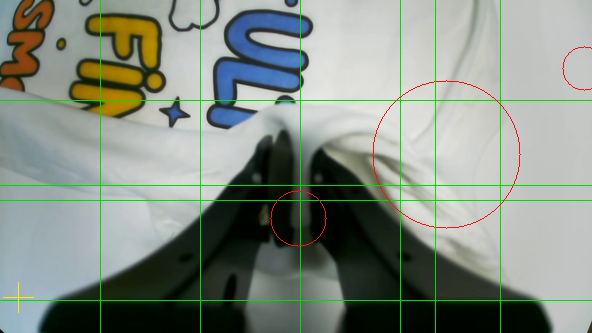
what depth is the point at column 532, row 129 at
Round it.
7 inches
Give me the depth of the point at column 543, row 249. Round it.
7 inches
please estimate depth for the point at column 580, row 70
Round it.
7 inches
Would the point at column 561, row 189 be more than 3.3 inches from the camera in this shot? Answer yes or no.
yes
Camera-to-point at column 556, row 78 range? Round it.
7 inches
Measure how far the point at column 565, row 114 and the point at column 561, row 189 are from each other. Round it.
2 inches
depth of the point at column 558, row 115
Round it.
7 inches
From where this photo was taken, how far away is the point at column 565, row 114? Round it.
7 inches
